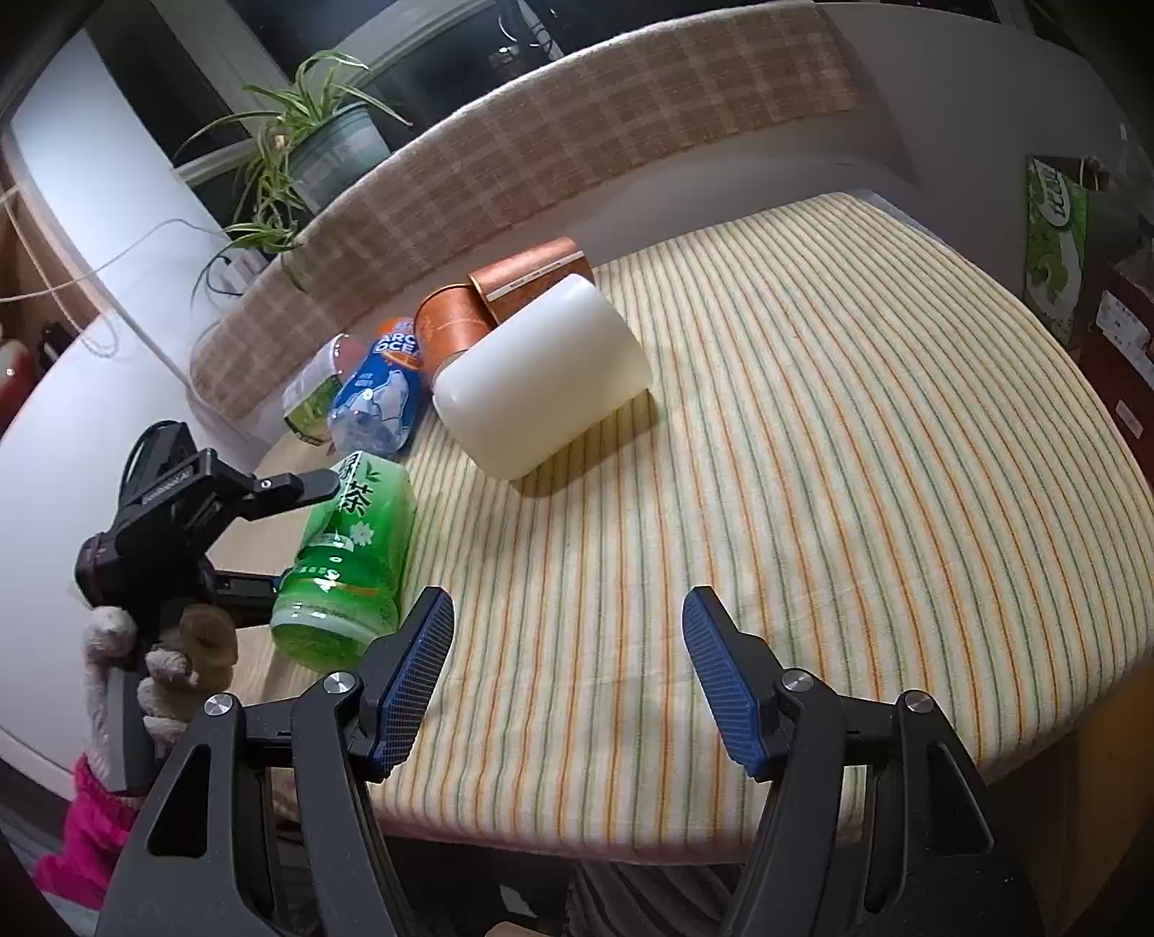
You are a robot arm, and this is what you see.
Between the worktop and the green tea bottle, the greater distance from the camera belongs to the green tea bottle.
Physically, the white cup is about 94 mm in length.
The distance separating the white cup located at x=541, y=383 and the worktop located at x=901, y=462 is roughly 159 mm.
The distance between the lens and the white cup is 194 mm.
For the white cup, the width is 66 mm.
